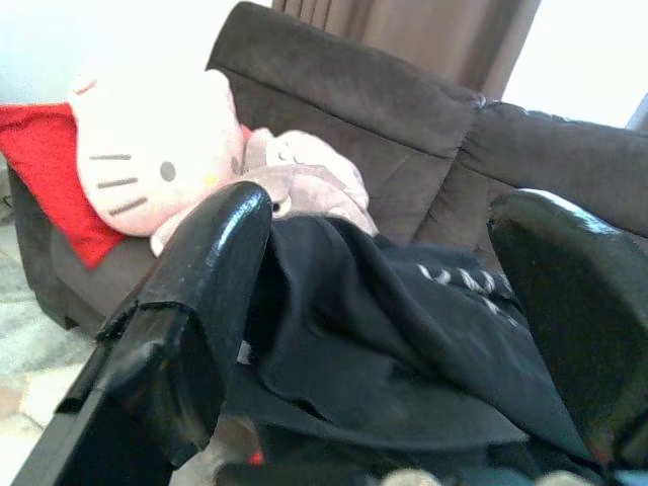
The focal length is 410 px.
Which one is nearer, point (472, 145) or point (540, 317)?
point (540, 317)

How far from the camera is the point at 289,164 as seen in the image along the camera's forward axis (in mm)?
896

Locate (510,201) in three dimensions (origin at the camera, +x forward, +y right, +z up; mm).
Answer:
(95, 43, 8)

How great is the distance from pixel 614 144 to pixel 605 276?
1.104 m

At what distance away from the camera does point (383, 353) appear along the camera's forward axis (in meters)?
0.153

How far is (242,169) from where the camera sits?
0.997m

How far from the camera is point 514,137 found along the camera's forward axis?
1.024 m

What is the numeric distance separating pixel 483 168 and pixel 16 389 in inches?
49.59

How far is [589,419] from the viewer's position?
2.78 inches

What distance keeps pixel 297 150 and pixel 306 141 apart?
1.47 inches

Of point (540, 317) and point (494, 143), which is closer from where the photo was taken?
point (540, 317)

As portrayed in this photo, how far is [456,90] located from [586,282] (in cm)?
117.5

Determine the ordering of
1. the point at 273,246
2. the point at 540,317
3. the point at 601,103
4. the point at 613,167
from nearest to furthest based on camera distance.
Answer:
the point at 540,317
the point at 273,246
the point at 613,167
the point at 601,103

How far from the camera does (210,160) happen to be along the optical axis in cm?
90.2

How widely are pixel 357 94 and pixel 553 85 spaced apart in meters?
0.573

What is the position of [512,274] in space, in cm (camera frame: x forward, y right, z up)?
(9.3, 4.3, -0.8)

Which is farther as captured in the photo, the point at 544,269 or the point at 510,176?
the point at 510,176

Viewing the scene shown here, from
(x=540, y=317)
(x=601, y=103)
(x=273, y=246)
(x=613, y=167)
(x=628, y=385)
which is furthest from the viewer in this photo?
(x=601, y=103)

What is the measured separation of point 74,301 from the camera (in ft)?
3.275

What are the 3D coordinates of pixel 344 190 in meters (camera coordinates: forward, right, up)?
(0.853, 0.042, 0.098)

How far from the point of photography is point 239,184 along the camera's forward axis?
94 millimetres

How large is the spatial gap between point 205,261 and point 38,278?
48.85 inches

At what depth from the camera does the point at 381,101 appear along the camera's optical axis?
1.113 m
